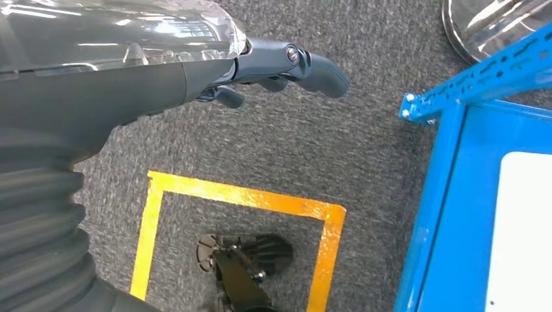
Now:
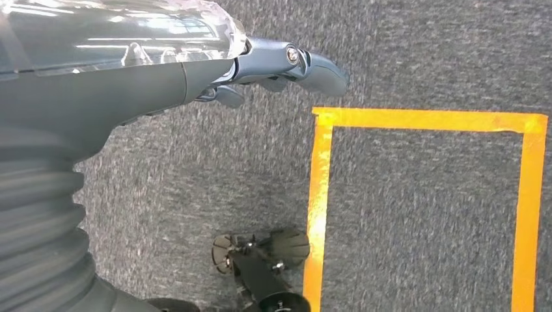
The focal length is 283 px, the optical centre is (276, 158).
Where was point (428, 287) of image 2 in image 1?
out of view
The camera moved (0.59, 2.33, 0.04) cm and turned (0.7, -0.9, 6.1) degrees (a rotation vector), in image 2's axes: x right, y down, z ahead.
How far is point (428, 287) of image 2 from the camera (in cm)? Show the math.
Same point in image 1: out of view, so can't triangulate
Estimated depth ≈ 35.3 cm
